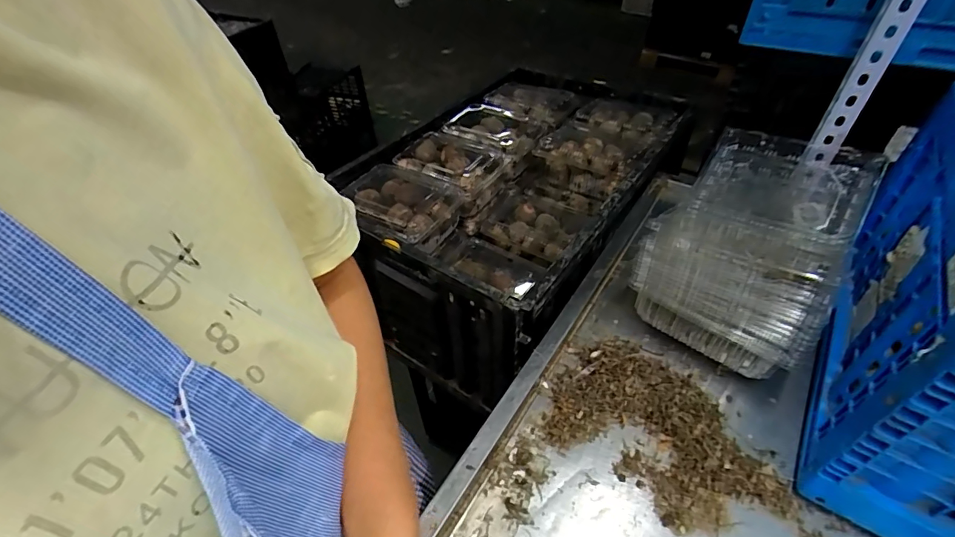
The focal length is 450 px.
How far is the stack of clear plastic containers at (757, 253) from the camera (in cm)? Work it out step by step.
Edges: (798, 139), (713, 360)
Real span ≈ 28.0 cm
Span in pixels = sqrt((798 - 713)^2 + (360 - 139)^2) = 237 px
Distance from the camera = focal length * real span / span in pixels = 450 * 28.0 / 237 = 53.2 cm
